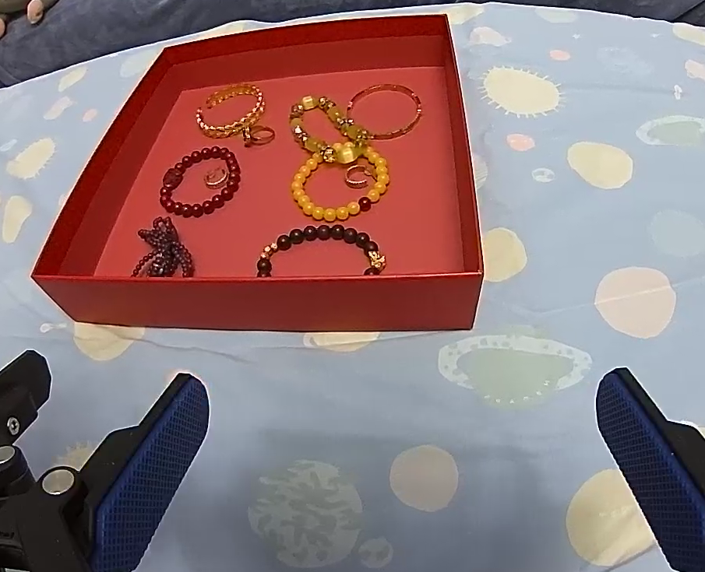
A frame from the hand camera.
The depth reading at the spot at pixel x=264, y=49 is 357 mm.
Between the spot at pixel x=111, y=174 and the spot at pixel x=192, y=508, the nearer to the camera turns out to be the spot at pixel x=192, y=508.
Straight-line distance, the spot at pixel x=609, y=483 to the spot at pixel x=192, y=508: 191 mm.
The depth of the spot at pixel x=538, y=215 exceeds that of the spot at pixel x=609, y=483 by 84 mm.
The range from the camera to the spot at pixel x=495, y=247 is 258 mm.
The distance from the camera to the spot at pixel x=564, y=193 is 272 mm.
